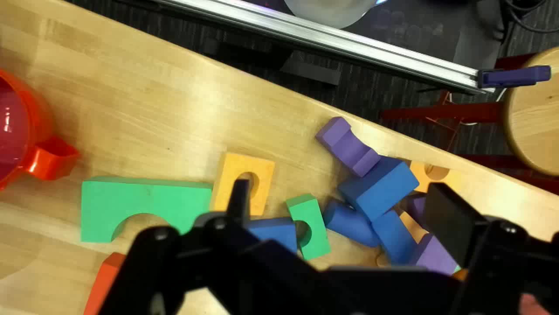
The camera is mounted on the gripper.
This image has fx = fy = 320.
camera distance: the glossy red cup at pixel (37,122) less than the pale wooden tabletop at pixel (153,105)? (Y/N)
Y
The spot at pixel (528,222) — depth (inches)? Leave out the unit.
19
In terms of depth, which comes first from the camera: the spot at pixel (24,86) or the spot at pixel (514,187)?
spot at pixel (24,86)
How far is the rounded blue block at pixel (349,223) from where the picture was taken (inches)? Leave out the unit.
17
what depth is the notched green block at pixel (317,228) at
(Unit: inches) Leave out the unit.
17
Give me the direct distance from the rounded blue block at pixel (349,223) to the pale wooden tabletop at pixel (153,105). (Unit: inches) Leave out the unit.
12
